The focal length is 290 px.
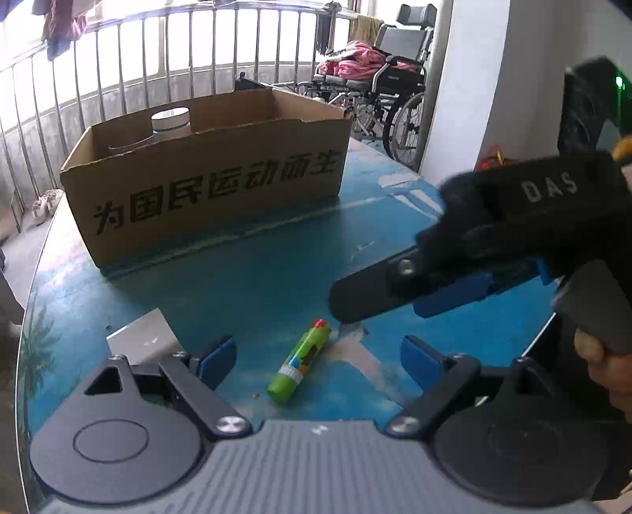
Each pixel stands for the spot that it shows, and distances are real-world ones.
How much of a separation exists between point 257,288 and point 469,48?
4.475ft

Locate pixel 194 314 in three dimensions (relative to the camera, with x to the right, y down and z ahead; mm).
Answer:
(-106, 37, 228)

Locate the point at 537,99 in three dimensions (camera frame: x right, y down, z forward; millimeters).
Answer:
(1136, -892, 1034)

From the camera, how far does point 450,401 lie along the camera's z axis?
2.66 inches

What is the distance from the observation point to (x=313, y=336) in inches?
7.95

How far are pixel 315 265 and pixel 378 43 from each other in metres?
2.03

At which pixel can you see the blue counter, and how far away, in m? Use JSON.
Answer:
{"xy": [257, 276], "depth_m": 0.267}

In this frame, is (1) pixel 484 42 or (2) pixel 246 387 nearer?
(2) pixel 246 387

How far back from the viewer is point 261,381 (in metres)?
0.19

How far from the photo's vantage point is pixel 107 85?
1.19 meters

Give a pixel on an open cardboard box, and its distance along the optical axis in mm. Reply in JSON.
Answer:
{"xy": [205, 178], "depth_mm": 263}

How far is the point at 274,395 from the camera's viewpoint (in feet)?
0.57

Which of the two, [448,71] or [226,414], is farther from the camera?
[448,71]

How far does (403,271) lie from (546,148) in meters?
1.73

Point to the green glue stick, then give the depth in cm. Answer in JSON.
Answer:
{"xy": [300, 356], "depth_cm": 19.1}

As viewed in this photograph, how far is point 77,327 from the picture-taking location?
7.78 inches

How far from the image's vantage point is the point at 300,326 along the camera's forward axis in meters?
0.23

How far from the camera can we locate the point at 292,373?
0.18 m

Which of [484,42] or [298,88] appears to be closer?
[484,42]

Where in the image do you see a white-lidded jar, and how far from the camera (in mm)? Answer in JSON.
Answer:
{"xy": [171, 120], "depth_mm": 310}

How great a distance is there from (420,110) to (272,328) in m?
1.63
